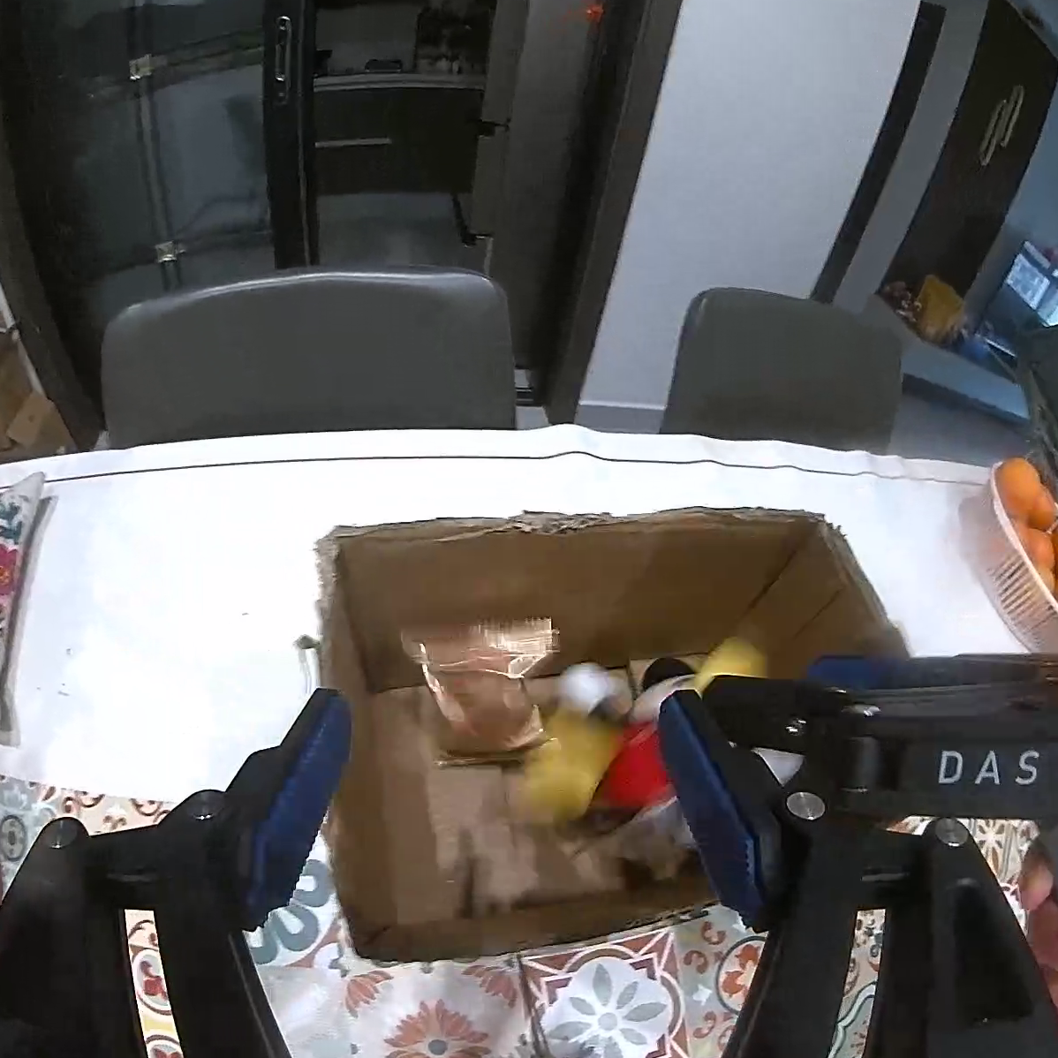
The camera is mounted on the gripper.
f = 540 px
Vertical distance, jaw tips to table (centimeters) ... 18.2
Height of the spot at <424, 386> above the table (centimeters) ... 2.6
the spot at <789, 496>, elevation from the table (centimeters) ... 0.0
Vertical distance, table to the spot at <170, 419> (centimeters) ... 1.5
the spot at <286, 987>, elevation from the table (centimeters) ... 0.0
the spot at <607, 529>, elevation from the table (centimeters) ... 14.7
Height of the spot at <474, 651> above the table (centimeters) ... 7.1
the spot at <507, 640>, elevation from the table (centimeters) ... 7.3
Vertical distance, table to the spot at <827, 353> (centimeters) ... 6.8
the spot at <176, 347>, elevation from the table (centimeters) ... 7.3
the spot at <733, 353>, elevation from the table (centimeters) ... 5.6
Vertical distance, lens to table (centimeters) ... 30.9
